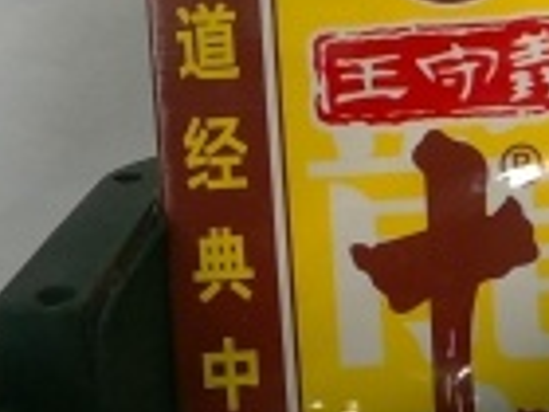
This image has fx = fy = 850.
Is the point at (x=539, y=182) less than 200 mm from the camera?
yes
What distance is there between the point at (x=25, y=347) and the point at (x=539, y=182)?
~46 mm
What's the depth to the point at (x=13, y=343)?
~69 mm
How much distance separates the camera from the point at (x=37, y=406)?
~70 mm
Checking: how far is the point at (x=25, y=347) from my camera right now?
~69 mm
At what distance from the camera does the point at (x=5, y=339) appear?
~69 mm
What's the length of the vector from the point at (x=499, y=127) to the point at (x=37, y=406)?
~46 mm
